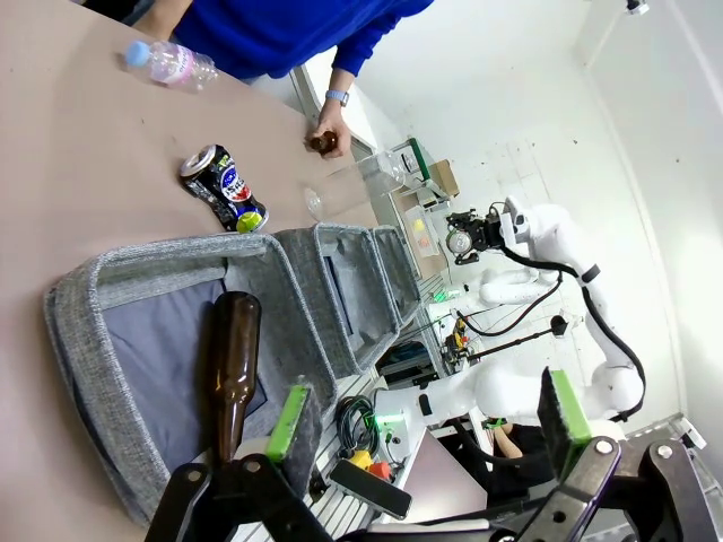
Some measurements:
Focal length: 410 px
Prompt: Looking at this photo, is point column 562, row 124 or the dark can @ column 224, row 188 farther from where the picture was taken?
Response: point column 562, row 124

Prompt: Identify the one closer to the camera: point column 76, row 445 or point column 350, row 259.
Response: point column 76, row 445

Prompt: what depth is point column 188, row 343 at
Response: about 0.40m

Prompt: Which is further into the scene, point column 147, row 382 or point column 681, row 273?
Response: point column 681, row 273

